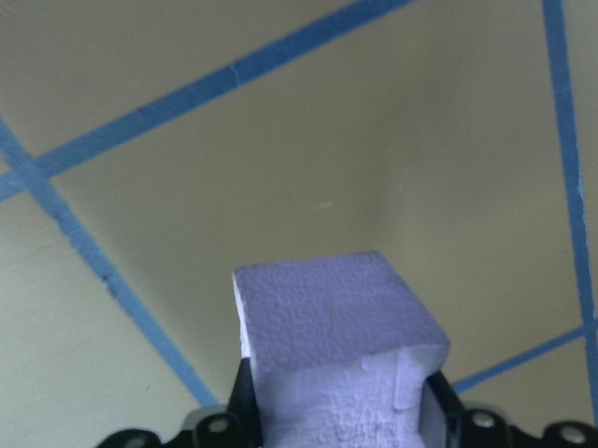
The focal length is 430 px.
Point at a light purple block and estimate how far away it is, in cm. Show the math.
Location: (343, 344)
Endpoints: (251, 366), (447, 344)
Size in pixels = sqrt((447 - 251)^2 + (366 - 344)^2) = 197 px
Actual size: about 5.8 cm
Distance = focal length * actual size / size in pixels = 430 * 5.8 / 197 = 12.7 cm
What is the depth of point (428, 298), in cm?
25.6
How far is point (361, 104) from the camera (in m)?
0.20
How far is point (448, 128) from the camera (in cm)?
21.3
